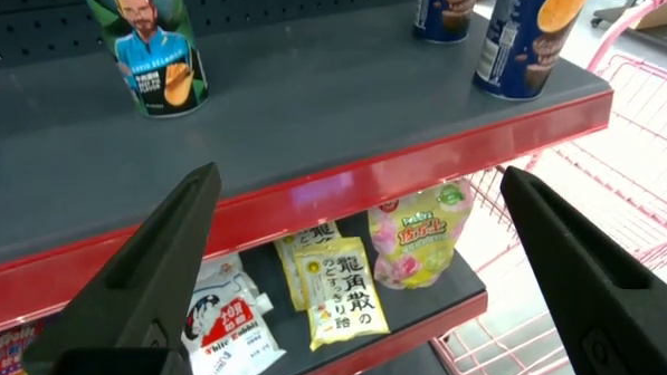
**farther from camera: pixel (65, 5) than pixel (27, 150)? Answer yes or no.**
Yes.

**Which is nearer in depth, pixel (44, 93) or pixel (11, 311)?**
Pixel (11, 311) is in front.

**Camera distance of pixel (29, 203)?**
Somewhere near 25.7 centimeters.

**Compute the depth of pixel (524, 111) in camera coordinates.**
Pixel (524, 111) sits about 33.2 centimeters away.

